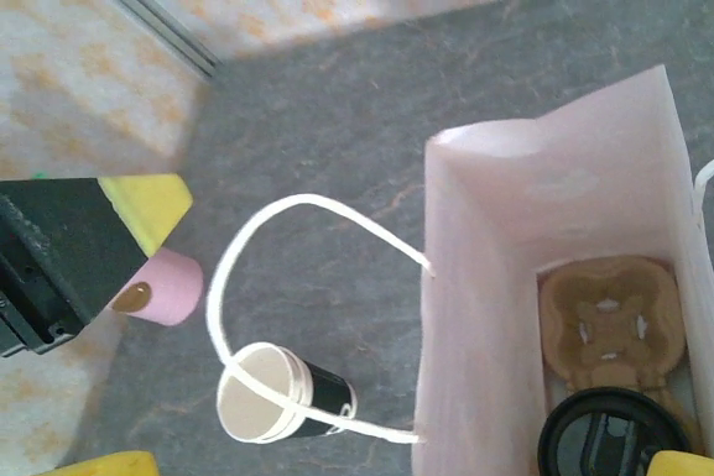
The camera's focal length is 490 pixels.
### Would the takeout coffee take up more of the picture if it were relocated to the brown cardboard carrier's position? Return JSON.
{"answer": "no"}

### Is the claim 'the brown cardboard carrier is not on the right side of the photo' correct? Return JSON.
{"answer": "no"}

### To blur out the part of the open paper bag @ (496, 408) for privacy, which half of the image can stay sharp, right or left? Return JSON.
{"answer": "left"}

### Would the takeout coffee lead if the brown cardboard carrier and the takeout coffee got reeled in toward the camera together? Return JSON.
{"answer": "yes"}

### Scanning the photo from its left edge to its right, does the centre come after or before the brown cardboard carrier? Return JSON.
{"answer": "before"}

